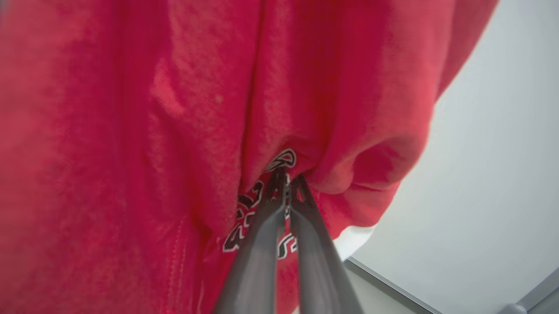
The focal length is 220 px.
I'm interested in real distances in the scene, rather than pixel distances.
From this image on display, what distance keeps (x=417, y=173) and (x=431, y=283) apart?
0.347 metres

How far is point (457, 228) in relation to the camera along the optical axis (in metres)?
0.545

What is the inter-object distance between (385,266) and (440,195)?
30.6cm

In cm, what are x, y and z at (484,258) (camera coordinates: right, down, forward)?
(52.2, 22.2, 52.3)

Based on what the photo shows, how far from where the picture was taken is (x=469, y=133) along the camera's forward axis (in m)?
0.474

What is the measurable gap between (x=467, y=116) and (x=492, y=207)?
0.744 ft

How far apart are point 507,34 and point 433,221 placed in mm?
448

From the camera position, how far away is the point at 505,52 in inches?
15.28

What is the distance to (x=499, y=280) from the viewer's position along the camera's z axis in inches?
20.15

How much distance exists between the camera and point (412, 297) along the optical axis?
2.218 ft

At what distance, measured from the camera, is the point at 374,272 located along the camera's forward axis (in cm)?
73.7

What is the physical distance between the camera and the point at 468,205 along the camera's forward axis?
51.6 cm

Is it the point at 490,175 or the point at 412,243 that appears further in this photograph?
the point at 412,243

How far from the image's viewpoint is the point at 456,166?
0.510 metres

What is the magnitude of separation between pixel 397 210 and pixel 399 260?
0.173m

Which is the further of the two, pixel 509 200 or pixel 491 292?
pixel 491 292

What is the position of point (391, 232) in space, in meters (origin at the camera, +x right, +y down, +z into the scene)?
(0.345, 0.187, 0.660)

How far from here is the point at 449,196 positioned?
0.538 meters

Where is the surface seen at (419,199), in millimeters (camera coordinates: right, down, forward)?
(382, 74, 583)

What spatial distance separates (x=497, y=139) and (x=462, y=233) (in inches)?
9.76
